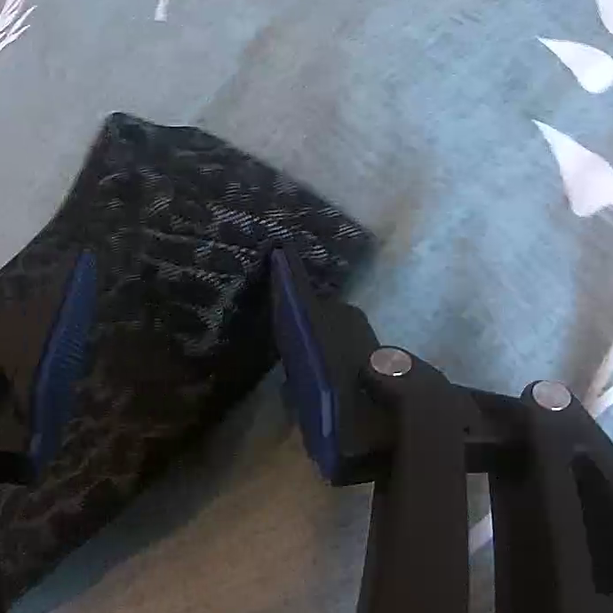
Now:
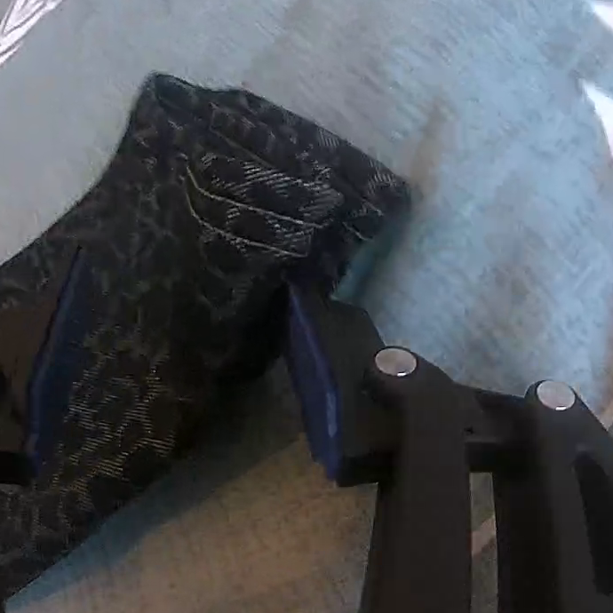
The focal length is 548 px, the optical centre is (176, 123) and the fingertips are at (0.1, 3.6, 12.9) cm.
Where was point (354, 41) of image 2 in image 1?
[310, 82]
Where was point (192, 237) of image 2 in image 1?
[156, 278]
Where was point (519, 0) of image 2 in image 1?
[475, 38]
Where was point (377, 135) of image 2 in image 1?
[333, 179]
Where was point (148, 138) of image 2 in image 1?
[100, 176]
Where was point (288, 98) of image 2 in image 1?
[246, 140]
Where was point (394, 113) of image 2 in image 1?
[350, 157]
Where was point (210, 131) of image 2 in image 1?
[171, 174]
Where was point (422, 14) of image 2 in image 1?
[379, 54]
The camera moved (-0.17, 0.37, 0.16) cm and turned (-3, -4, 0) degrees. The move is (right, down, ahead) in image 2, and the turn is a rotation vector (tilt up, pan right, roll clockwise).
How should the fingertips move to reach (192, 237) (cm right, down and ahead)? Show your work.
Same point in image 1: (156, 278)
Lens distortion: too large to triangulate
Estimated depth ≈ 14.0 cm
Right of the camera = (x − centre x) × depth / focal length = (192 − 176) × 14.0 / 548 = 0.4 cm
Down from the camera = (y − centre y) × depth / focal length = (237 − 123) × 14.0 / 548 = 2.9 cm
From the fingertips = (right, down, depth) − fingertips = (0.4, 2.9, 14.0) − (0.1, 3.6, 12.9) = (0.3, -0.7, 1.1) cm
Would closing now pinch that exact spot? maybe
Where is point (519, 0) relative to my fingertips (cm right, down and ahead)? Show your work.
Same point in image 1: (475, 38)
Lens distortion: too large to triangulate
Estimated depth ≈ 13.8 cm
Right of the camera ≈ 10.3 cm
Down from the camera ≈ -3.7 cm
From the fingertips = (right, down, depth) − fingertips = (10.3, -3.7, 13.8) − (0.1, 3.6, 12.9) = (10.2, -7.3, 0.9) cm
Would closing now pinch that exact spot? no
